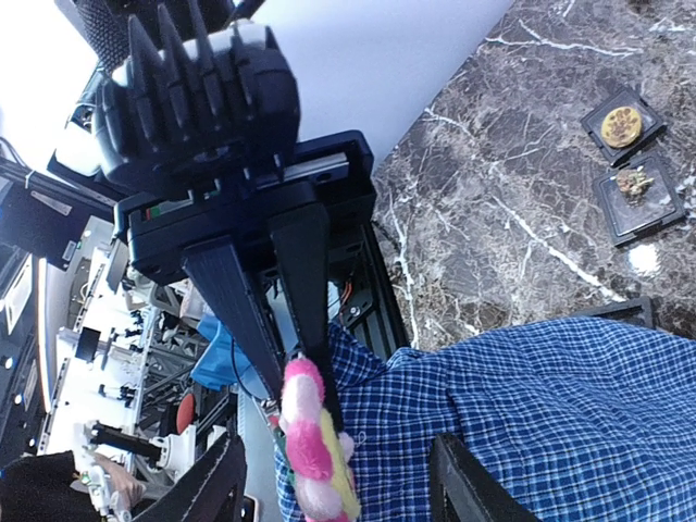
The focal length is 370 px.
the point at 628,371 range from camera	165 millimeters
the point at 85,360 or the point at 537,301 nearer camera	the point at 537,301
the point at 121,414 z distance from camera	3212 millimeters
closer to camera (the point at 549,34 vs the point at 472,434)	the point at 472,434
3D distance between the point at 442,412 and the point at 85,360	3808 millimeters
